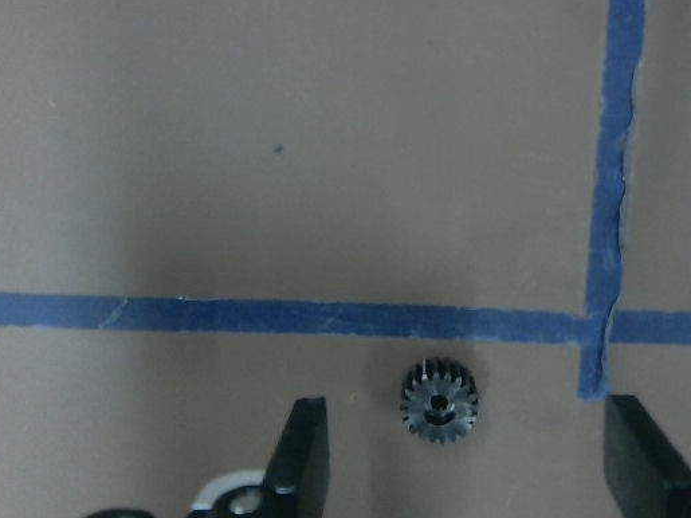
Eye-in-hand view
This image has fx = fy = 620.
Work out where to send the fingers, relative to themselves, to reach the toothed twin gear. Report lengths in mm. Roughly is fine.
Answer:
Left: 5 mm / up: 1 mm / forward: 15 mm.
